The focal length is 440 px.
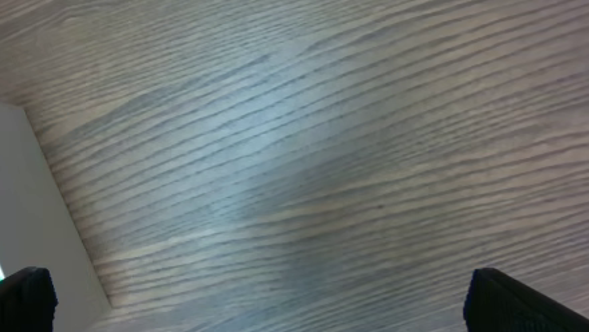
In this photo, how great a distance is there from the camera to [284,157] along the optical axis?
350mm

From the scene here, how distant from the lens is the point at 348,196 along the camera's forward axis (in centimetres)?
35.3

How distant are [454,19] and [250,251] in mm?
245

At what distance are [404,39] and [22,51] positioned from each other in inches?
12.54

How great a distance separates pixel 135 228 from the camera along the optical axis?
1.146 feet

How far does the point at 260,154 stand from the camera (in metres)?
0.35

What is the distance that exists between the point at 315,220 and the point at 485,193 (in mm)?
134

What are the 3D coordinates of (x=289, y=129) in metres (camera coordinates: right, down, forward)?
(-0.005, -0.030, 0.349)

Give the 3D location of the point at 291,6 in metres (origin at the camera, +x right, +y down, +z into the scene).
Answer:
(-0.003, -0.130, 0.345)

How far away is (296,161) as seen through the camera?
35.1cm

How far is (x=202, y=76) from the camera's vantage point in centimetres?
34.6

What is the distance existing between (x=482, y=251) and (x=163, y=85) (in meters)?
0.28

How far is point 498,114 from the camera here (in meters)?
0.35

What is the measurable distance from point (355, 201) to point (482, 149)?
107 millimetres

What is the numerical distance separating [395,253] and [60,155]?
0.28 meters

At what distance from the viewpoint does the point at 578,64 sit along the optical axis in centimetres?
35.3

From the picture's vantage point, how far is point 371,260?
35.5 centimetres

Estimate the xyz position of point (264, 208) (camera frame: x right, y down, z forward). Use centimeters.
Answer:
(-2.5, 3.3, 35.1)
